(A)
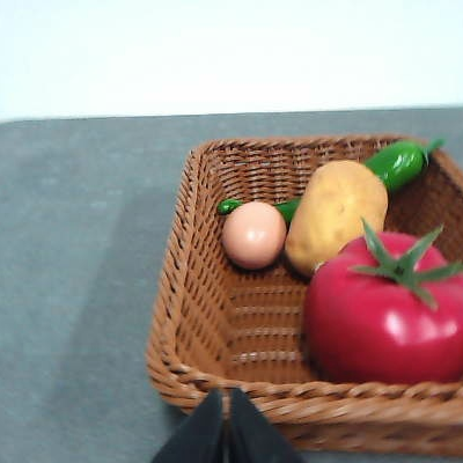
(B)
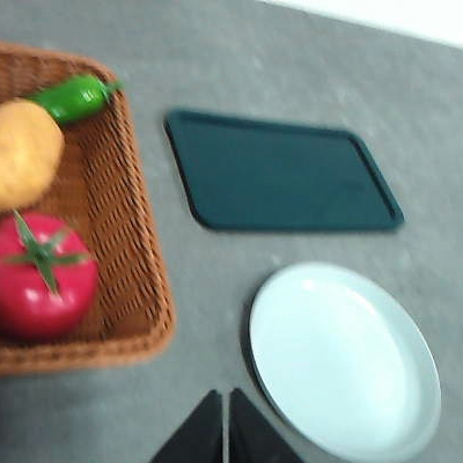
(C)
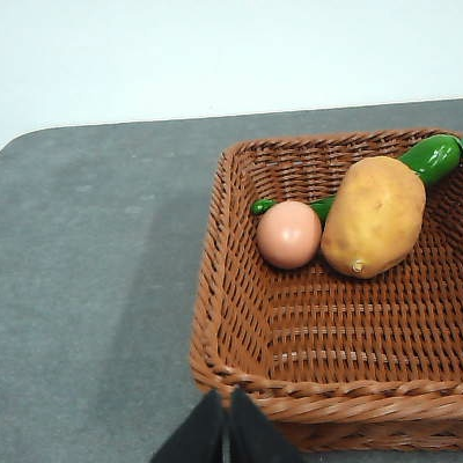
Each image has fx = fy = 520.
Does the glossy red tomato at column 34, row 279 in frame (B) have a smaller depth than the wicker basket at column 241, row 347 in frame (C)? no
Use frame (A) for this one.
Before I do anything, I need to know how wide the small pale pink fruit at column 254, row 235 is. approx. 1.6 in
